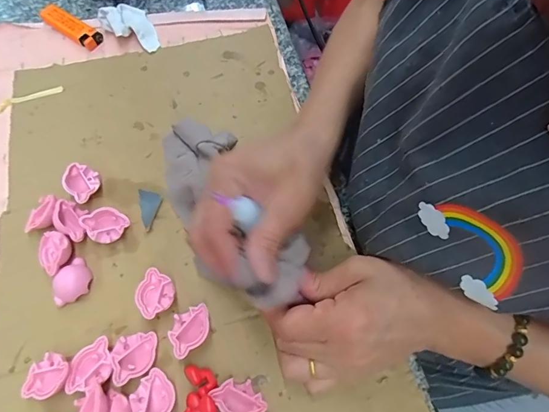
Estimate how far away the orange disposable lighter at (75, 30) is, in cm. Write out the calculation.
Endpoints: (42, 8), (100, 44)
True size: about 7.6 cm
Apparent size = sqrt((100 - 42)^2 + (44 - 8)^2) = 68 px
Focal length: about 380 px
Distance from the camera = focal length * true size / apparent size = 380 * 7.6 / 68 = 42.5 cm
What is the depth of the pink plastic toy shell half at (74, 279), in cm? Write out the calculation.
Endpoints: (53, 294), (90, 270)
True size: about 3.5 cm
Apparent size = sqrt((90 - 53)^2 + (294 - 270)^2) = 44 px
Distance from the camera = focal length * true size / apparent size = 380 * 3.5 / 44 = 30.2 cm
